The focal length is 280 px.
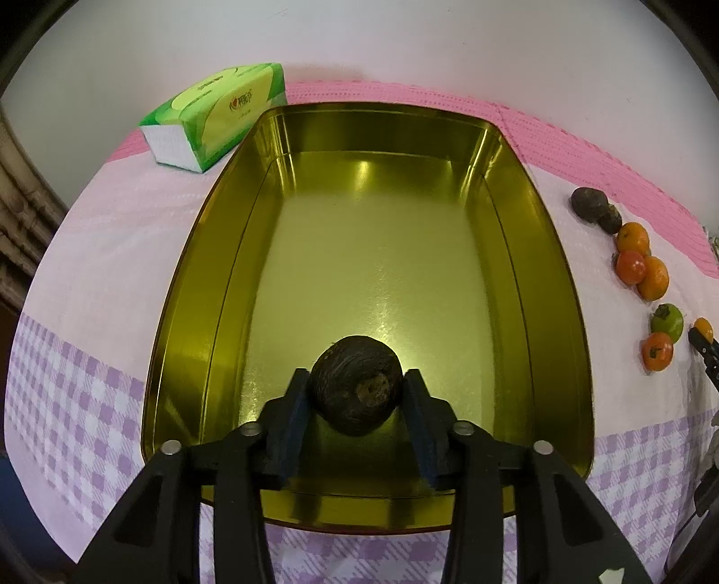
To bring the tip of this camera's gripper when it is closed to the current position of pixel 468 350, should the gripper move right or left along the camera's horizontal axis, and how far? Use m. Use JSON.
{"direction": "right", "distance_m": 0.059}

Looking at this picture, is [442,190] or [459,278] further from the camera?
[442,190]

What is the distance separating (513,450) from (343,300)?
110 mm

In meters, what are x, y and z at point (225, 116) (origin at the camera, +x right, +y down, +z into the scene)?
(-0.118, -0.167, 0.185)

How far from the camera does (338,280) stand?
155mm

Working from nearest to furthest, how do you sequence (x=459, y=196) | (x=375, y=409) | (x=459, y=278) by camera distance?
1. (x=375, y=409)
2. (x=459, y=278)
3. (x=459, y=196)

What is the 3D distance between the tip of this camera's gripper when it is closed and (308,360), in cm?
2.6

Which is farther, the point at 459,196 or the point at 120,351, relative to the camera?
the point at 459,196

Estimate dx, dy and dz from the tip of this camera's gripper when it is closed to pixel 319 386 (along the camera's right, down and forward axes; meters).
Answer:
(-0.015, -0.003, -0.026)

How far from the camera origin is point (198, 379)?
0.381 feet

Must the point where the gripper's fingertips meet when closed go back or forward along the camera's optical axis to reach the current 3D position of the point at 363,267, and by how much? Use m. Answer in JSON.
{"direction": "forward", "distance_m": 0.028}

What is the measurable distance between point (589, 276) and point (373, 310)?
6.93 inches

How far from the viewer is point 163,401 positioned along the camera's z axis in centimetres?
8.7

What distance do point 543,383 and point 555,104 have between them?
0.39m

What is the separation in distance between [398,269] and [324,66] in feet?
1.07

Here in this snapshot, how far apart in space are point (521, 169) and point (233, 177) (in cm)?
17.3

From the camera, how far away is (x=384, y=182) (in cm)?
18.8

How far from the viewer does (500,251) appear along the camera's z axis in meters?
0.17

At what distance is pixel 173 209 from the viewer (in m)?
0.18

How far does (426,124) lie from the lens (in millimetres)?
171

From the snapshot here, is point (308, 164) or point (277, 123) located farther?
point (308, 164)

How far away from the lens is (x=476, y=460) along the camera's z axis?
0.06m

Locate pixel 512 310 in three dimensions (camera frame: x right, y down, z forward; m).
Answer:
(0.092, 0.004, 0.149)

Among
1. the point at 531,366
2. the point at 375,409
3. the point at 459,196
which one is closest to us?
the point at 375,409

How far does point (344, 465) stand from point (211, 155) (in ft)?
0.84

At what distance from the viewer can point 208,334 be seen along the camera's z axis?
0.418 ft

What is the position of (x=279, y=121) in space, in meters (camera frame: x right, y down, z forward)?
(-0.059, -0.136, 0.169)
